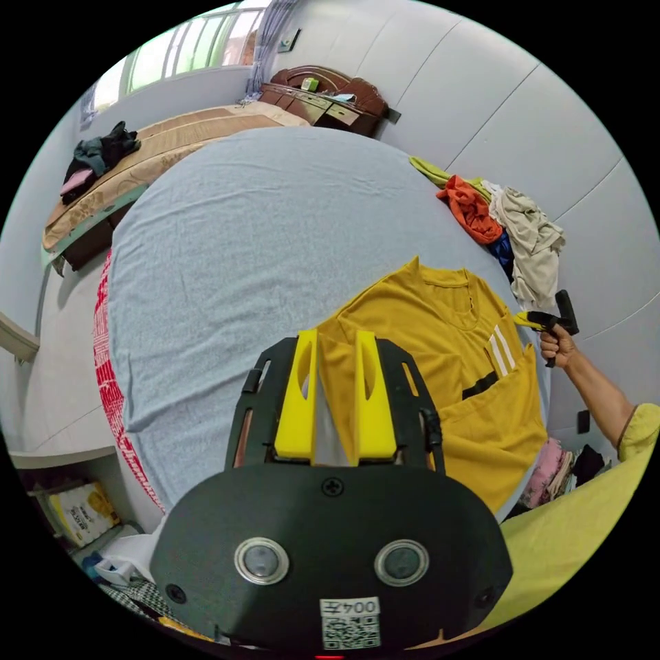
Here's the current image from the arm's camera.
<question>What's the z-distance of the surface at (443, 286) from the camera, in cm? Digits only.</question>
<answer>34.8</answer>
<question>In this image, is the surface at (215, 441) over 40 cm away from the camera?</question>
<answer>No.</answer>
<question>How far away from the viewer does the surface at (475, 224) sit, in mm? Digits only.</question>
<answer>523</answer>
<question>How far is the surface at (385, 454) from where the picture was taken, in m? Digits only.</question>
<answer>0.061</answer>
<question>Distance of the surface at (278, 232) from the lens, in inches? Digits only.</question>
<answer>10.8</answer>
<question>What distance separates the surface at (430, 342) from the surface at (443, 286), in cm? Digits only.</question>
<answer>14.6</answer>
